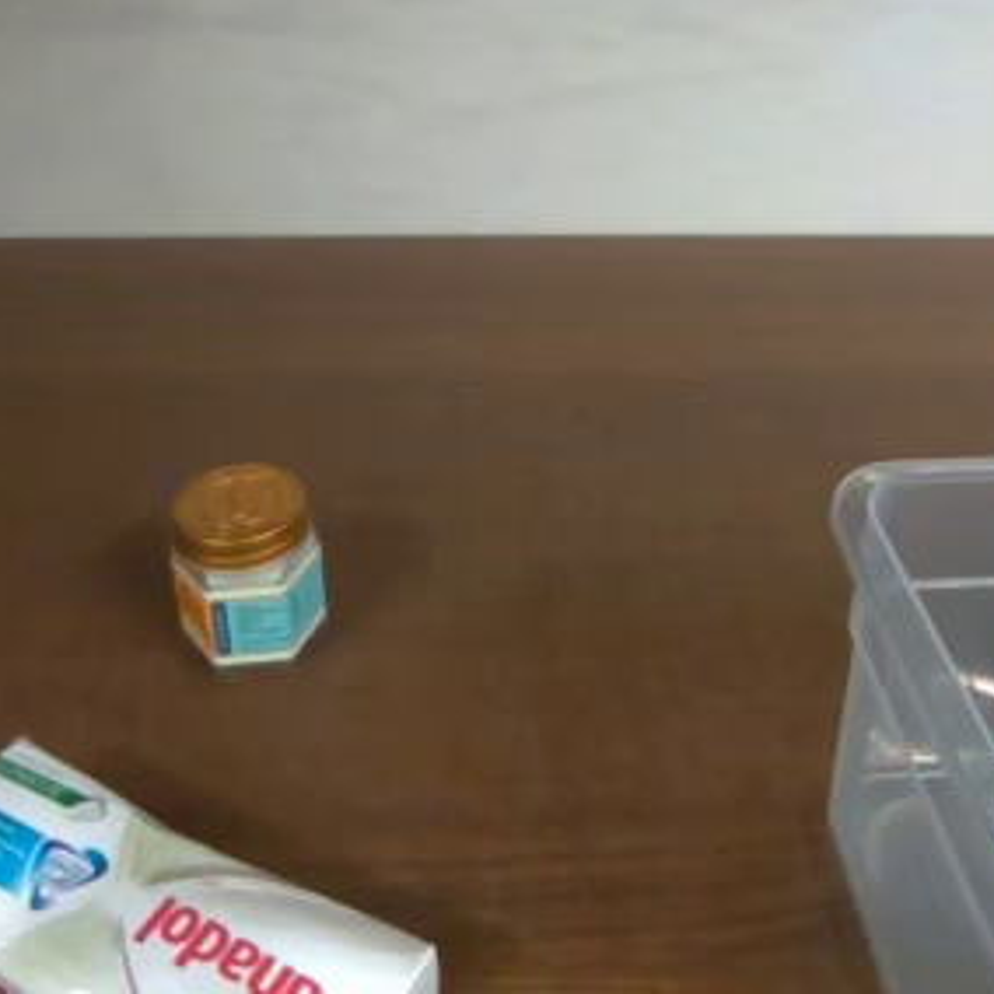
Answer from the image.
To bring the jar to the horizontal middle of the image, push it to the right.
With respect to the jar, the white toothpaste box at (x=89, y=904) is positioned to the left in the frame.
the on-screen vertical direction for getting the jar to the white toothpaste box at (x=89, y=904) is down
